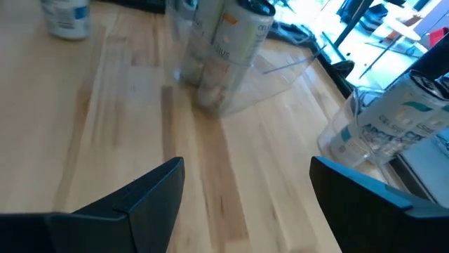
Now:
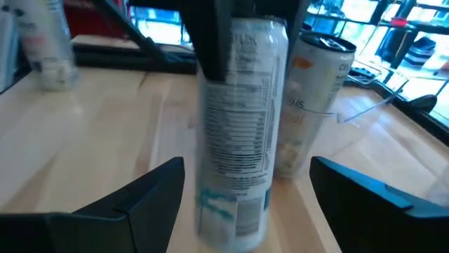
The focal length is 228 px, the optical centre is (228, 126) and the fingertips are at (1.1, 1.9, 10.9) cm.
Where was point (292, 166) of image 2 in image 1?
[219, 107]
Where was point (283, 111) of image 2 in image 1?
[214, 59]
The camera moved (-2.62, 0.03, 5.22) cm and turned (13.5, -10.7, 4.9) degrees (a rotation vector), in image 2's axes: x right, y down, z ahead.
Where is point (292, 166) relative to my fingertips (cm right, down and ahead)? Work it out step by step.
Match in image 1: (219, 107)
Lens distortion: small
Without the rotation = (219, 107) rotated by (-13.5, 10.7, -4.9) degrees = (263, 160)
Parallax in x = 263 − 292 = -29 px
Pixels from centre = 263 − 228 = 35 px
Depth = (focal length × move right − pixels from centre × move ahead) / parallax = (228 × (-2.62) − 35 × 5.22) / (-29) = (-597.36 − 182.7) / (-29) = -780.06 / (-29) = 26.9 cm
Right of the camera = (x − centre x) × depth / focal length = (292 − 228) × 26.9 / 228 = 7.6 cm
Down from the camera = (y − centre y) × depth / focal length = (166 − 126) × 26.9 / 228 = 4.7 cm
From the fingertips = (right, down, depth) − fingertips = (7.6, 4.7, 26.9) − (1.1, 1.9, 10.9) = (6.5, 2.8, 16.0) cm
Would closing now pinch that exact spot? no
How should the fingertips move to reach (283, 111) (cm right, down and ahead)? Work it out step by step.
Match in image 1: (214, 59)
Lens distortion: small
Without the rotation = (214, 59) rotated by (-13.5, 10.7, -4.9) degrees = (253, 114)
Parallax in x = 253 − 283 = -30 px
Pixels from centre = 253 − 228 = 25 px
Depth = (focal length × move right − pixels from centre × move ahead) / parallax = (228 × (-2.62) − 25 × 5.22) / (-30) = (-597.36 − 130.5) / (-30) = -727.86 / (-30) = 24.3 cm
Right of the camera = (x − centre x) × depth / focal length = (283 − 228) × 24.3 / 228 = 5.9 cm
Down from the camera = (y − centre y) × depth / focal length = (111 − 126) × 24.3 / 228 = -1.6 cm
From the fingertips = (right, down, depth) − fingertips = (5.9, -1.6, 24.3) − (1.1, 1.9, 10.9) = (4.8, -3.5, 13.4) cm
Would closing now pinch that exact spot? no
